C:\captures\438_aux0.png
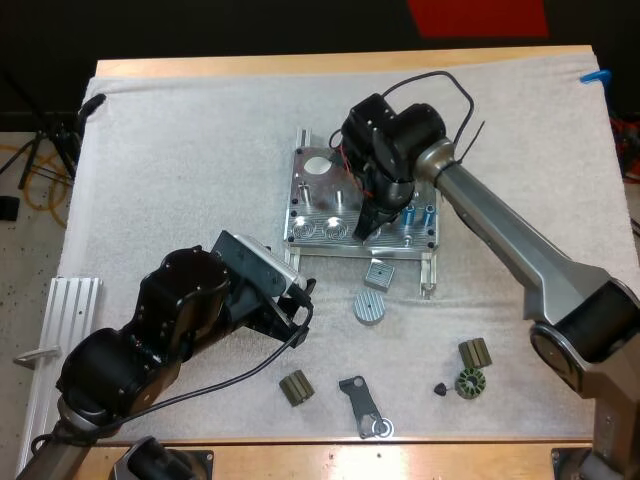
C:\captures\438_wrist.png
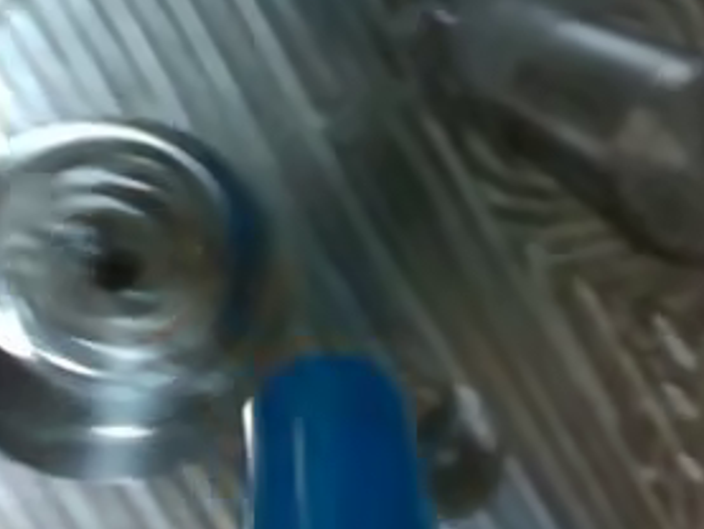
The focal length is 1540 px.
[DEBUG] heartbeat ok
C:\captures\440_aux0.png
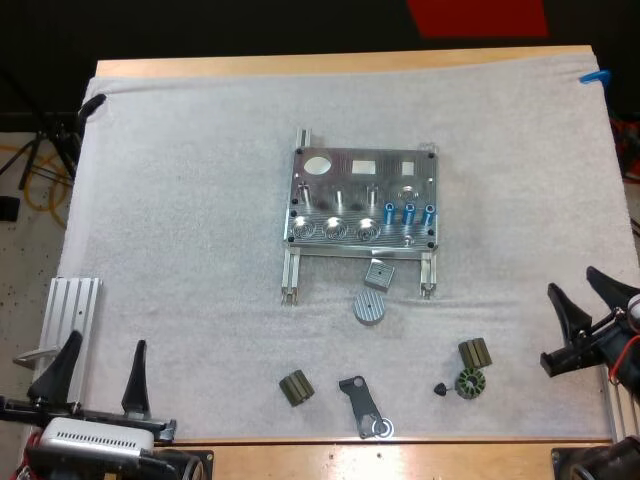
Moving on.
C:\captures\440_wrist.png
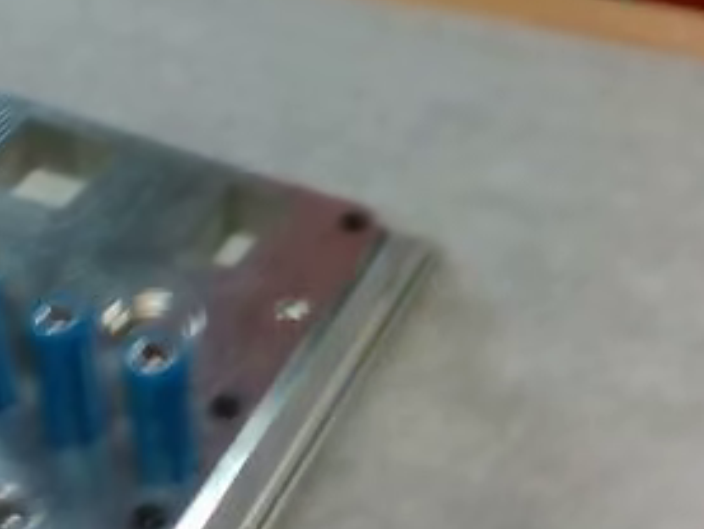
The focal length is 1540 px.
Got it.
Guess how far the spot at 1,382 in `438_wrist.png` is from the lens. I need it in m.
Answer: 0.169
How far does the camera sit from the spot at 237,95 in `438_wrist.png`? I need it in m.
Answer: 0.163
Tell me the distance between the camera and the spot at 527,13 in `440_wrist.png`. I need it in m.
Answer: 0.736
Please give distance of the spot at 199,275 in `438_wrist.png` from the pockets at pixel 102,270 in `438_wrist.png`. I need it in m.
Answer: 0.011
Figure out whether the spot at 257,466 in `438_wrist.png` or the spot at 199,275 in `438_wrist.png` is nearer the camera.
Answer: spot at 257,466 in `438_wrist.png`
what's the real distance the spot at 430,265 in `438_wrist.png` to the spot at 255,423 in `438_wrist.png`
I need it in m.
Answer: 0.036
